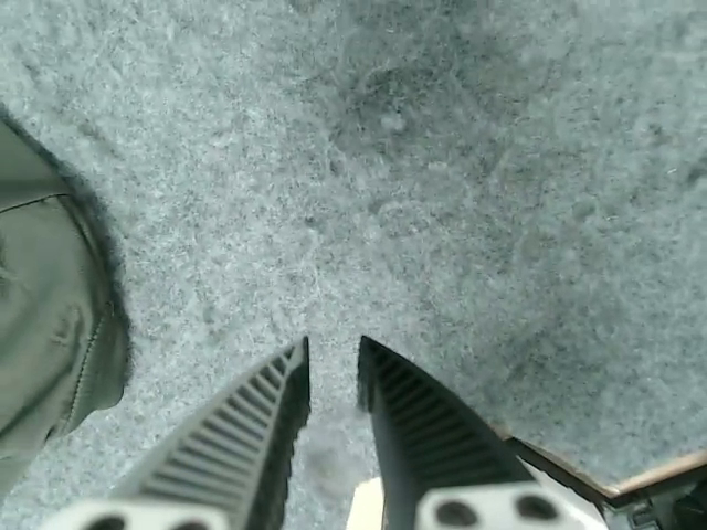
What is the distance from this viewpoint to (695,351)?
0.22 meters

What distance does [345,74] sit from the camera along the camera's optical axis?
7.97 inches

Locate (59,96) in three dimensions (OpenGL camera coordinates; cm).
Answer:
(-12.2, 7.1, -20.8)

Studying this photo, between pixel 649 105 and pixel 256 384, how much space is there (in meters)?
0.19

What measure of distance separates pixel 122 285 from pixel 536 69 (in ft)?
0.66

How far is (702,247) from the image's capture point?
21.2 centimetres

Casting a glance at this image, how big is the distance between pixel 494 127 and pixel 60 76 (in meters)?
0.18

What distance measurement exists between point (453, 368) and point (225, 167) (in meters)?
0.13

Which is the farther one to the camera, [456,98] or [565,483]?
[565,483]

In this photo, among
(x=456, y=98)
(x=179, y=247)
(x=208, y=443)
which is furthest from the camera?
(x=179, y=247)

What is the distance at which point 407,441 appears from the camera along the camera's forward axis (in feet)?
0.31

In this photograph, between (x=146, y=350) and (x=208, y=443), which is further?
(x=146, y=350)

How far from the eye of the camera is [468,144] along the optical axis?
206 millimetres

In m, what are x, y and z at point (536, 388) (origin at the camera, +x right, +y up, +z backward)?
(0.085, -0.056, -0.230)

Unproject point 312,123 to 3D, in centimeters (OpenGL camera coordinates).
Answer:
(-1.6, 5.9, -20.7)

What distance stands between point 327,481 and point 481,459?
6.84 inches

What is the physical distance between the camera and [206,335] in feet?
0.76

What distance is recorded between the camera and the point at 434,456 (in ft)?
0.29

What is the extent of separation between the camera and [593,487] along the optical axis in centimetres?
24.1

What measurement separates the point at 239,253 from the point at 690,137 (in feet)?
0.64

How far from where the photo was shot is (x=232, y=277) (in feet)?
0.73

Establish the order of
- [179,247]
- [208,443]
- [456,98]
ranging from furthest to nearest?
[179,247]
[456,98]
[208,443]

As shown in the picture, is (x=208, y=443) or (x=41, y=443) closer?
(x=208, y=443)
